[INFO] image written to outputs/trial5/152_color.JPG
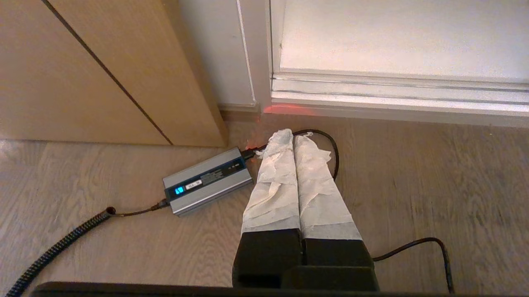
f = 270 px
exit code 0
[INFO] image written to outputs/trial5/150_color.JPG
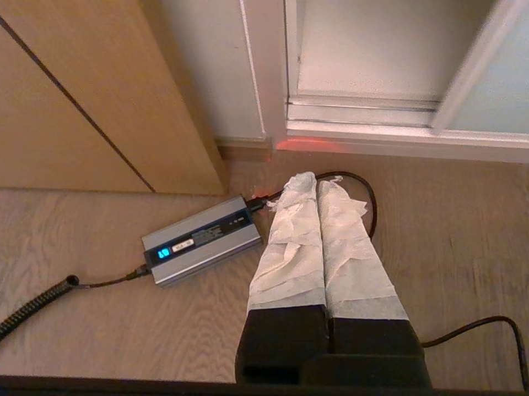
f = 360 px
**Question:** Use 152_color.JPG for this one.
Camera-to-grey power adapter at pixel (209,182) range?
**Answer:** 73.1 cm

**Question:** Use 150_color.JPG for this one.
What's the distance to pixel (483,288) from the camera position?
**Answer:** 69.5 cm

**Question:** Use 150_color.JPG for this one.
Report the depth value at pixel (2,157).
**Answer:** 70.7 cm

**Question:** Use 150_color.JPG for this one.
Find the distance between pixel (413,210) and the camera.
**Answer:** 77.2 cm

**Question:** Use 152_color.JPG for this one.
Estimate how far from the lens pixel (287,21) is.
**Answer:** 90.4 cm

